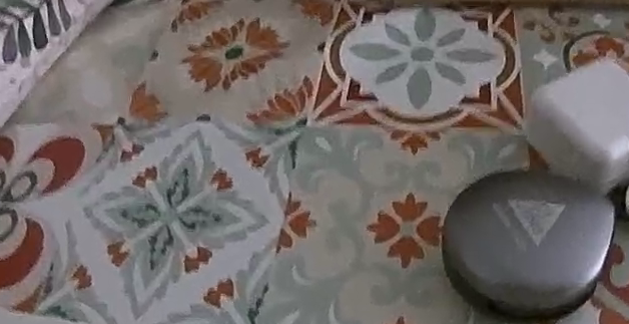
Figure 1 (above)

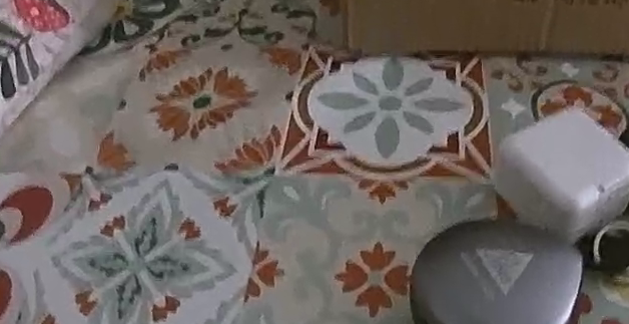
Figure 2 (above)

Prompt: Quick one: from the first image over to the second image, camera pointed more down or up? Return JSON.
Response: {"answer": "up"}

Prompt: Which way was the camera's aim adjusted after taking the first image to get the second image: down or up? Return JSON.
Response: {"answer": "up"}

